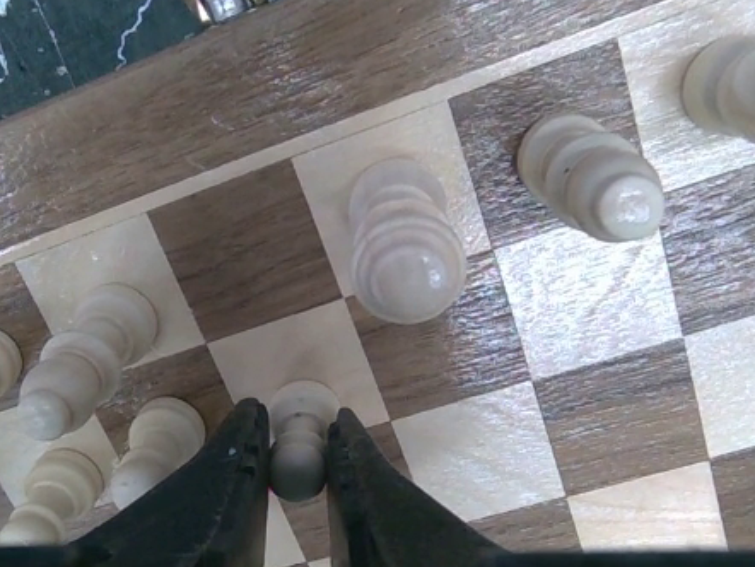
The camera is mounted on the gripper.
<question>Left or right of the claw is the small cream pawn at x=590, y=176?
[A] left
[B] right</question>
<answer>B</answer>
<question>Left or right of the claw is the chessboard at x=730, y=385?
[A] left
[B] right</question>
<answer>B</answer>
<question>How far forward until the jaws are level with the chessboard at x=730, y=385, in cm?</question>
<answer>0.6 centimeters</answer>
